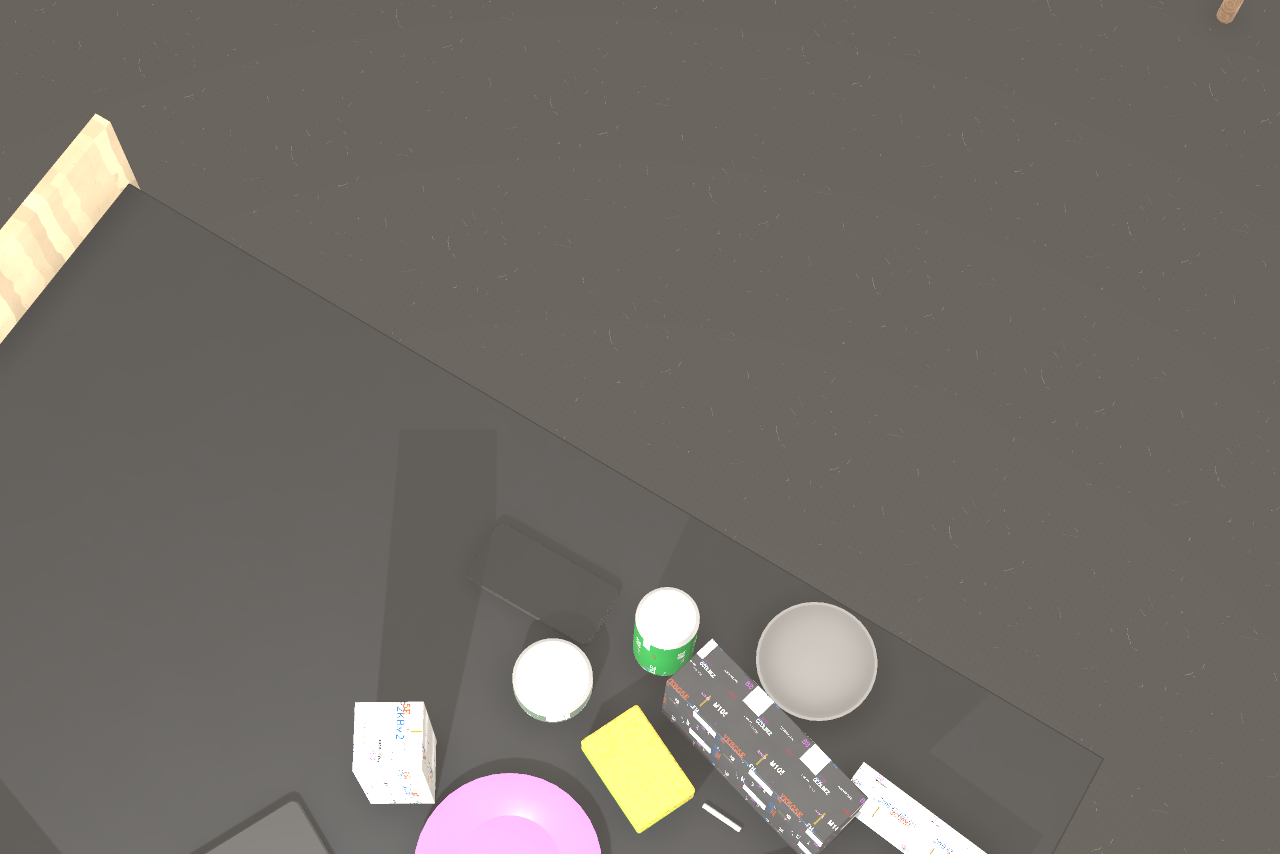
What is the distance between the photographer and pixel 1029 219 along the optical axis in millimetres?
3120

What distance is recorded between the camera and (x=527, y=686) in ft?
6.913

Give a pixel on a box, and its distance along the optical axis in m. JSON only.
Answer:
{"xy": [394, 752], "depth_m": 1.931}

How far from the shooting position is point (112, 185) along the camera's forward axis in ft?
7.572

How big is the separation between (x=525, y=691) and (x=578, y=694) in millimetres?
56

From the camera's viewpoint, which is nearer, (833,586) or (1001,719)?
(1001,719)

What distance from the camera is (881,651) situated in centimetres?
216.7

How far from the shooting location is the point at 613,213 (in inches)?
122.24

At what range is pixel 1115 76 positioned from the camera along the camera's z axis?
10.548 feet

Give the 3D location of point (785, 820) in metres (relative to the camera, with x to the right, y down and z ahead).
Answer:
(0.147, 0.396, 2.018)

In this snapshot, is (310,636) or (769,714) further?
(310,636)

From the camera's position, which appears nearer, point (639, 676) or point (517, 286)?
point (639, 676)

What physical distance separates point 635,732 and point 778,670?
6.88 inches

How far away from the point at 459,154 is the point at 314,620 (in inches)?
45.79

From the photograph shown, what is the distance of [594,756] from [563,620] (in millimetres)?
160

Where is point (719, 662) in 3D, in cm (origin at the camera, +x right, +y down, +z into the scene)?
(8.0, 23.6, 201.0)

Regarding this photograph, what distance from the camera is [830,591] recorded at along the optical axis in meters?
2.899

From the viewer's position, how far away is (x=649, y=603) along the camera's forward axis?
2052 mm
